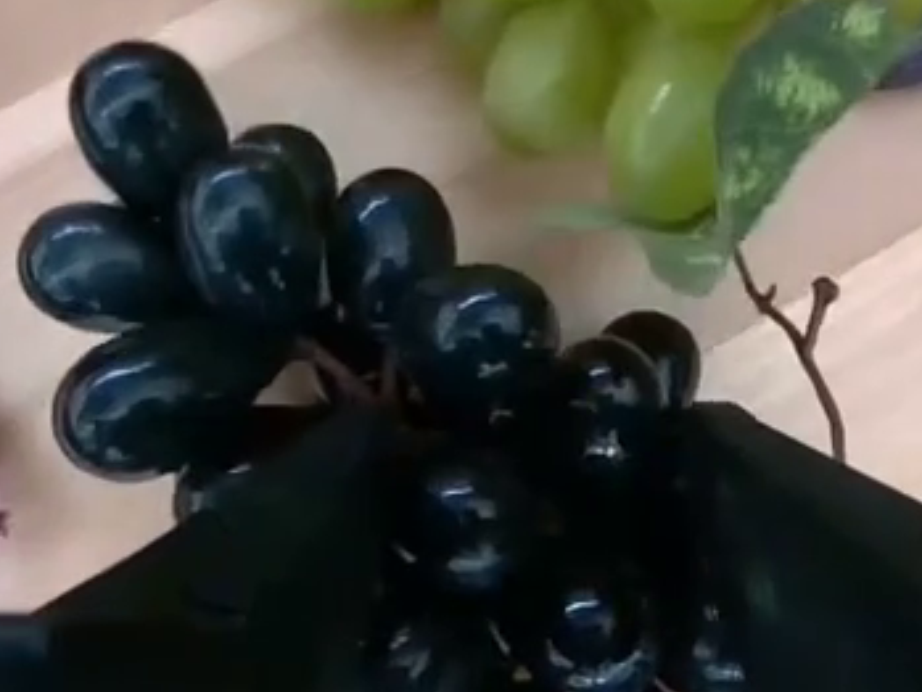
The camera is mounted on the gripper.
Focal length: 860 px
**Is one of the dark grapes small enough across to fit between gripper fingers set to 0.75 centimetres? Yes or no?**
no

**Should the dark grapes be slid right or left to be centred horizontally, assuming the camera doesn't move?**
right

